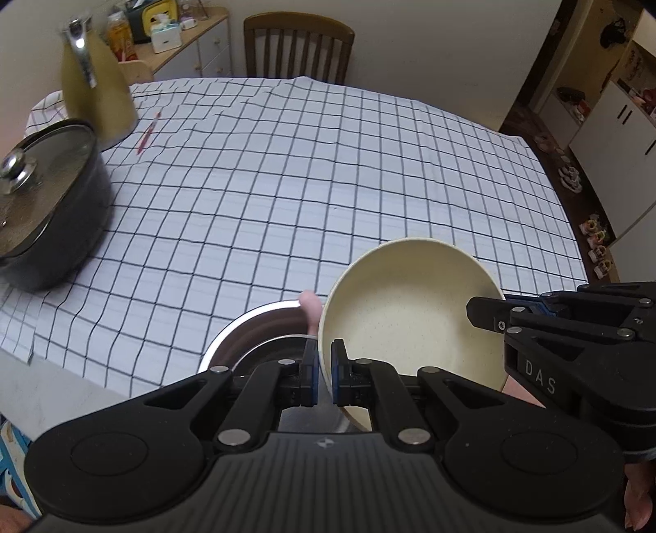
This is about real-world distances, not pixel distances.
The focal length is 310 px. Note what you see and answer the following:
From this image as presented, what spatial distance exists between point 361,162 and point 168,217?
320mm

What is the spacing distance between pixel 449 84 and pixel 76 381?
1535mm

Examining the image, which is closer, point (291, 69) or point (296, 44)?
point (296, 44)

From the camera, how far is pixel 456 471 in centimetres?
4.6

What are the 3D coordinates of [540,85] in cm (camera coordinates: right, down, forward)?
(219.5, -190.4, 208.5)

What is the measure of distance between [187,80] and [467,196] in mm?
687

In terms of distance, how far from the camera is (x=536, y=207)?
505 millimetres

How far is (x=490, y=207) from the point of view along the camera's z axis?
0.481 meters

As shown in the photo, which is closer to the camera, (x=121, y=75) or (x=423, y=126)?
(x=121, y=75)

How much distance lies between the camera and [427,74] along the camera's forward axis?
1.066m

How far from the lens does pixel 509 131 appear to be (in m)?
2.056

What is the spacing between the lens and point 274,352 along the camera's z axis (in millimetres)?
319

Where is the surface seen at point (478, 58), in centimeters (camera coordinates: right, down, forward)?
(65.3, -90.6, 93.5)

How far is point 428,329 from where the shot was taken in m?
0.186

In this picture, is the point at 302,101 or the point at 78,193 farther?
the point at 302,101

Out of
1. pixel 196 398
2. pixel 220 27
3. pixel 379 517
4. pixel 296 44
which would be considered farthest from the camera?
pixel 296 44

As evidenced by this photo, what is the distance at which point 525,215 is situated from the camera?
0.487m

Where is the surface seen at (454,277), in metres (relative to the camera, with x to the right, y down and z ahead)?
(0.082, 0.003, 0.181)

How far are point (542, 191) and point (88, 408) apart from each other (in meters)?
0.886

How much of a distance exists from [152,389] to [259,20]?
1271mm

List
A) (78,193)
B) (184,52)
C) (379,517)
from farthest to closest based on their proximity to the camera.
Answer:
(184,52) → (78,193) → (379,517)

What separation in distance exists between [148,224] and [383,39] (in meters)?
1.151

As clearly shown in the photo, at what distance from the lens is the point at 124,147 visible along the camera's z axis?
18.31 inches
